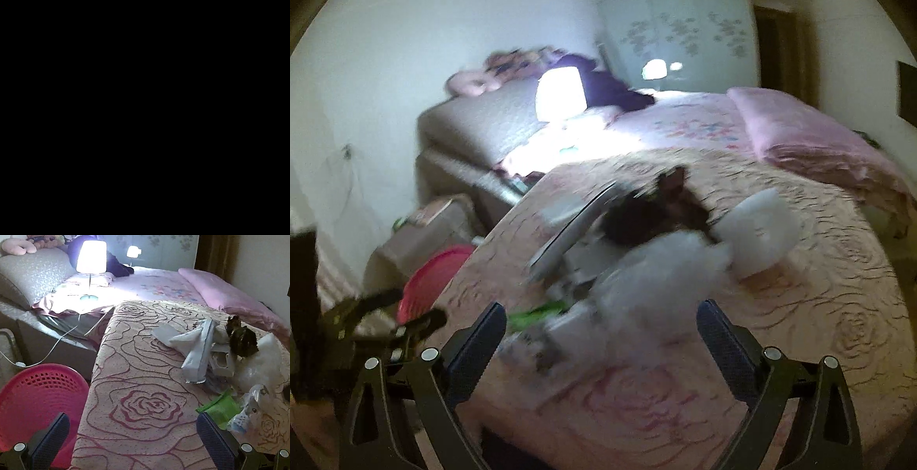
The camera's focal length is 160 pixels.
Depth order question: does the white plastic bag at pixel <260, 365> come after the lit lamp at pixel <91, 258> going away from the camera?
A: No B: Yes
A: No
Figure out the depth difference between the pink duvet at pixel <229, 301> and the closer green packet at pixel <222, 408>
A: 13 inches B: 6 inches C: 26 inches D: 3 inches
C: 26 inches
Does the gap between the lens and the rose-patterned bedspread at pixel <145, 380> exceed 4.6 inches?
A: No B: Yes
B: Yes
Less than 10 inches from the camera: is that where the spot at <162, 429> is?
A: Yes B: No
A: Yes
For this image, determine the depth of the pink plastic basket at pixel <35, 403>.
A: 12 inches B: 24 inches
A: 12 inches
Checking: how far is the green packet at pixel <222, 408> from the pink duvet at pixel <229, 301>?
A: 35 inches B: 55 inches C: 86 inches D: 22 inches
A: 35 inches
Estimate the distance that separates the pink plastic basket at pixel <35, 403> and the rose-patterned bedspread at pixel <145, 380>.
A: 11 inches B: 5 inches C: 23 inches
A: 11 inches
How much farther from the camera is the spot at <68, 253> than the spot at <129, 316>?
A: 22 inches B: 14 inches C: 36 inches
C: 36 inches
